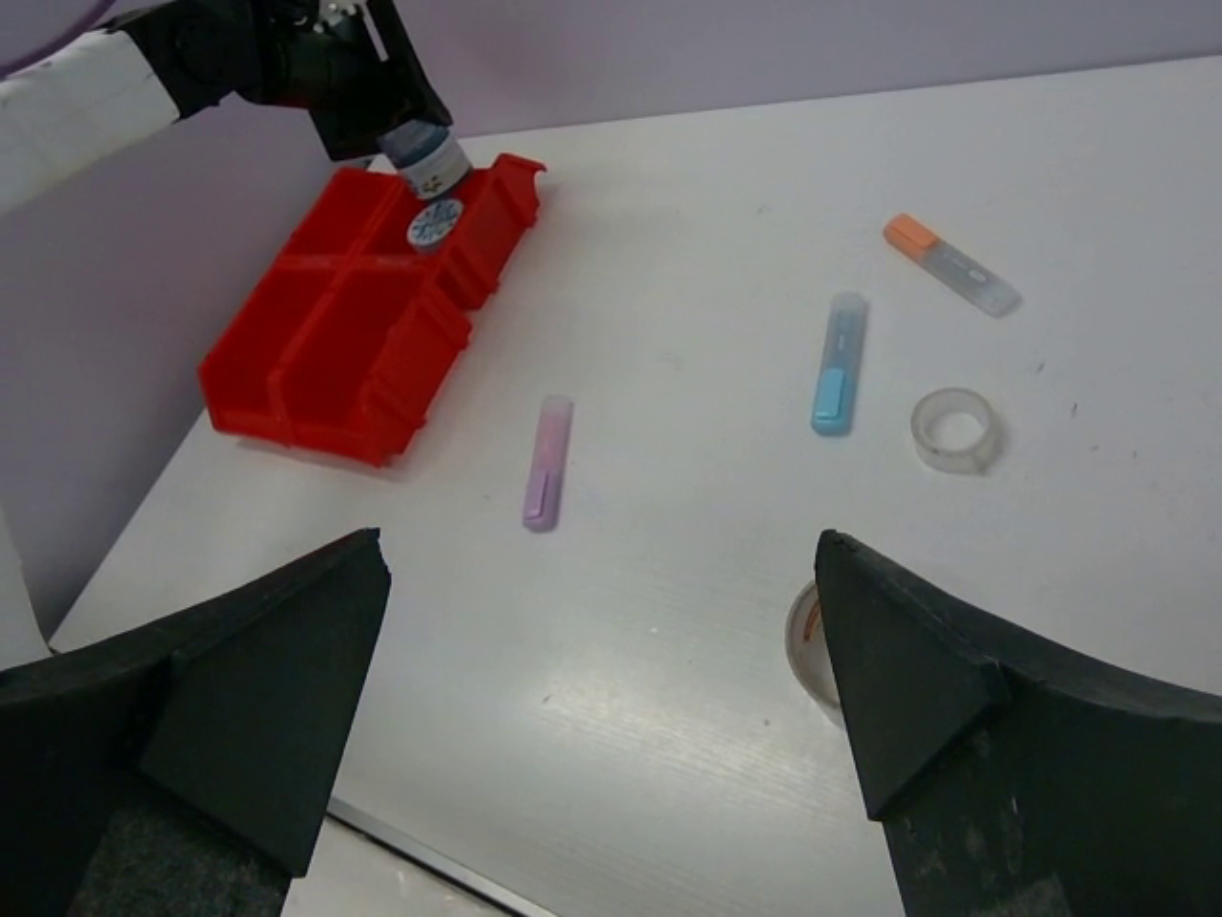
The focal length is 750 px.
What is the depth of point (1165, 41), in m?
0.559
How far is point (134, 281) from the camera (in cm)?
79.1
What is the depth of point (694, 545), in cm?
50.7
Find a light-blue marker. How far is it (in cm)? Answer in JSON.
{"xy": [846, 323], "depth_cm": 54.5}
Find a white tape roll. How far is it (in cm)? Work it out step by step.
Position in the image: (969, 459)
Opposite edges: (955, 388), (955, 472)
Apparent size = 472 - 388 = 84 px
Physical size ≈ 5.4 cm
Distance = focal length · physical size / apparent size = 750 · 5.4 / 84 = 48.2 cm
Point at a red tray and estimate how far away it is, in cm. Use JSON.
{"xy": [333, 362], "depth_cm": 69.9}
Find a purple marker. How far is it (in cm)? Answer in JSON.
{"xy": [541, 511], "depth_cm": 55.5}
